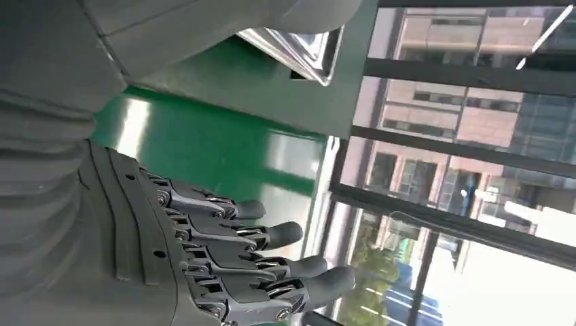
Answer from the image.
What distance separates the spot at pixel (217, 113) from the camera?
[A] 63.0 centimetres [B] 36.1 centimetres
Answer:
[B] 36.1 centimetres
